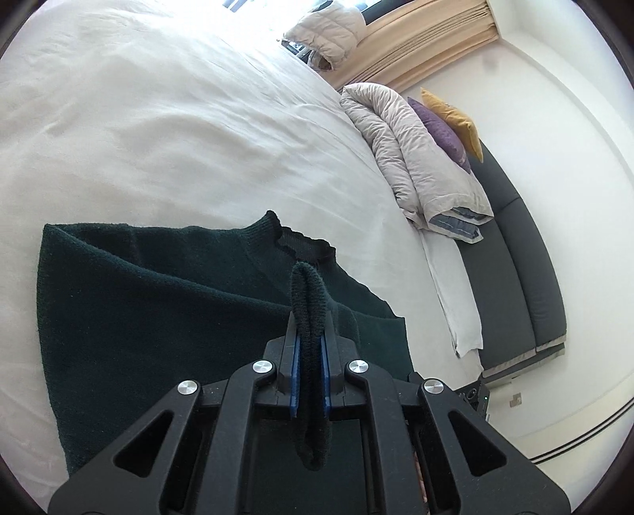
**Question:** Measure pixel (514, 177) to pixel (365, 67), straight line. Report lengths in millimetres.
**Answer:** ~1681 mm

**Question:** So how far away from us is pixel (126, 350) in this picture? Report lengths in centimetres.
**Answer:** ~11.9 cm

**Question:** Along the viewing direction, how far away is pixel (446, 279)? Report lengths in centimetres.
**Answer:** ~100.6 cm

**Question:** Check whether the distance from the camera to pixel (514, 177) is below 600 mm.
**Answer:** no

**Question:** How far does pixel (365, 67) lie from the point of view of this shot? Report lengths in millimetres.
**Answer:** ~1810 mm

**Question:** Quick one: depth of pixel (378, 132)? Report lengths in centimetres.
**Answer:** ~105.5 cm

